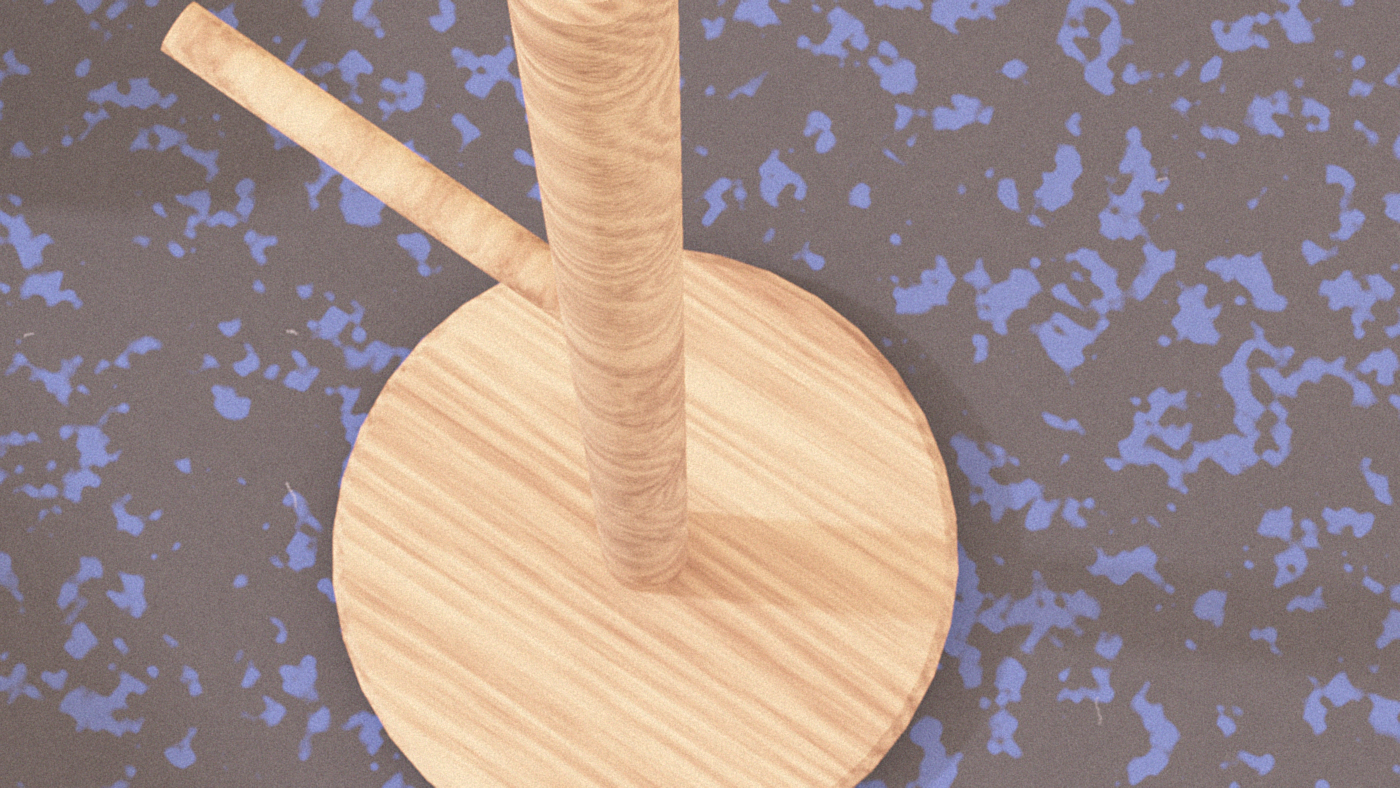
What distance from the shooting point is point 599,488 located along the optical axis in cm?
73.8

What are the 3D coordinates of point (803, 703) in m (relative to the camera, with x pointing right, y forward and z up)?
(0.024, 0.855, -0.072)

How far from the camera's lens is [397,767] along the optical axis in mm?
866

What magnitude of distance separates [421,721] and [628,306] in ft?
1.024

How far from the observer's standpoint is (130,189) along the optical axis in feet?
2.931

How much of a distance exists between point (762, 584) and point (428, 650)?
79mm

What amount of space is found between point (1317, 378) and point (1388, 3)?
9.6cm

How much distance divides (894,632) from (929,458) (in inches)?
1.65

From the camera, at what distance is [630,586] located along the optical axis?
855 millimetres

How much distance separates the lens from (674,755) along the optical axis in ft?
2.798

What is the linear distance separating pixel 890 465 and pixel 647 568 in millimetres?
74

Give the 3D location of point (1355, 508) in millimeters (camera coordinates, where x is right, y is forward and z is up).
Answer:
(156, 878, -27)

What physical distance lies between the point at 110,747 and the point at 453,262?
0.141 meters

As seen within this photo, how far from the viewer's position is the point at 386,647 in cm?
85.8

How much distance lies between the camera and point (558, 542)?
86.3 centimetres

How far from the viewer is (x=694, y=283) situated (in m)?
0.875

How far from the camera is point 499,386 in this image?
2.854 ft

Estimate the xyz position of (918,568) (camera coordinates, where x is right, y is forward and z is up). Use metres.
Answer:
(0.051, 0.861, -0.041)
